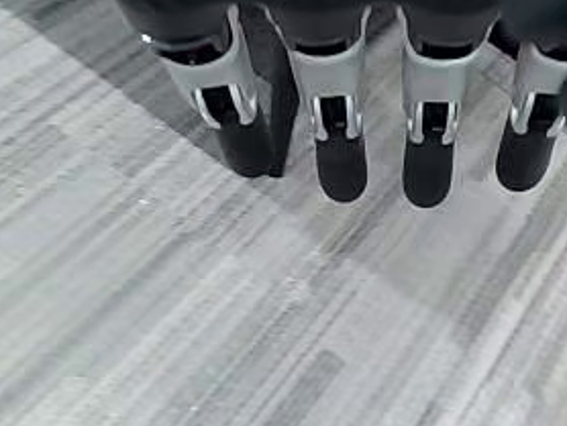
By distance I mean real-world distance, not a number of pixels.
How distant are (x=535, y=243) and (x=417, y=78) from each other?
722 mm

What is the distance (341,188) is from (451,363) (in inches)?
21.46

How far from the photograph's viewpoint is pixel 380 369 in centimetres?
65.3

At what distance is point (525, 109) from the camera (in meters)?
0.144

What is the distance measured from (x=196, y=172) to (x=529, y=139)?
0.630 metres

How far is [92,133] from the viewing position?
0.770 m

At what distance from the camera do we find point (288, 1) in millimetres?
86

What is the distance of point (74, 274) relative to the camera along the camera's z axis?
0.671m

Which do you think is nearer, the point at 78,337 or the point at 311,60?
the point at 311,60

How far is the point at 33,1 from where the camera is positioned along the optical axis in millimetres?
869

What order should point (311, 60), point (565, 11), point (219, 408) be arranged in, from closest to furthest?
point (565, 11) < point (311, 60) < point (219, 408)

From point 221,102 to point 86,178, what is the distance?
616mm

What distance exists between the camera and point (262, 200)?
0.756 metres

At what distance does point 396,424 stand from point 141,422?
0.242 meters

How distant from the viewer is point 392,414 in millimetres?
628

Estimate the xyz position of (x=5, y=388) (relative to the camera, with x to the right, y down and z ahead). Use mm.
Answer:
(-239, 156, 599)

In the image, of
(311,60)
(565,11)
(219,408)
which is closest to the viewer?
(565,11)

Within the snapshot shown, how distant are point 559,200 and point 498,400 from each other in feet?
1.074

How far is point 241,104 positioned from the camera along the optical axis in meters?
0.154

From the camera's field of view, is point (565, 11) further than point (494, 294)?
No

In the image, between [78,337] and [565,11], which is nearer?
[565,11]

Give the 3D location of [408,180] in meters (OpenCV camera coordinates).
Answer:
(0.035, -0.009, 0.176)

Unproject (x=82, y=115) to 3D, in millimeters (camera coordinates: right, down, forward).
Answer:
(-217, -105, 783)
